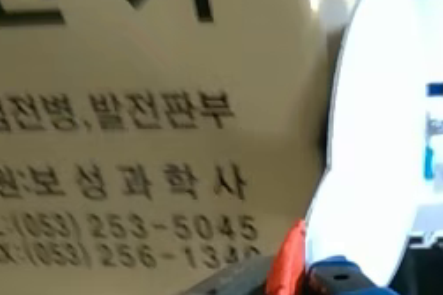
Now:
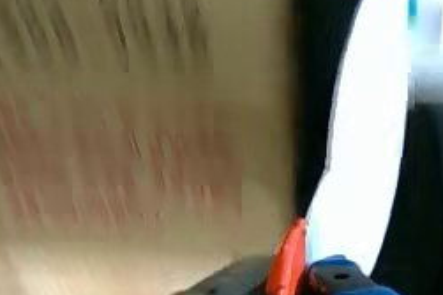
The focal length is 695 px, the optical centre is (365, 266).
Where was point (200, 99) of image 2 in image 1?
out of view
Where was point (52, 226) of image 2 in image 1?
out of view
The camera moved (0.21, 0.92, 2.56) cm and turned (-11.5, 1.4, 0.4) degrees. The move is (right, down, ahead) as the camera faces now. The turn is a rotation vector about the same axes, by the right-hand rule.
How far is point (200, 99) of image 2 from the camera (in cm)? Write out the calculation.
In image 1: out of view, so can't triangulate
Depth ≈ 13.1 cm
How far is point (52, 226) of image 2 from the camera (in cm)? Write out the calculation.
In image 1: out of view, so can't triangulate
Depth ≈ 16.4 cm
